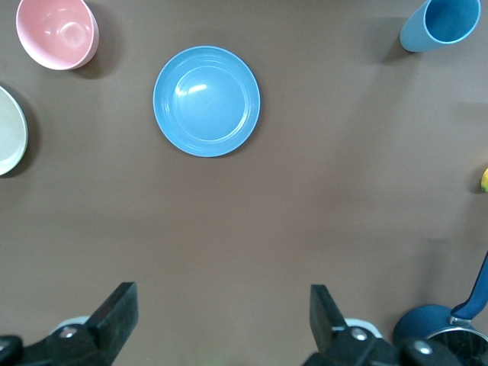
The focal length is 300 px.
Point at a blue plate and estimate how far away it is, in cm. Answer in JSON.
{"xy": [207, 101], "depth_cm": 56.0}
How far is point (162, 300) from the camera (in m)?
0.652
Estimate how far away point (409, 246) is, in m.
0.600
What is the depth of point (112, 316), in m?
0.122
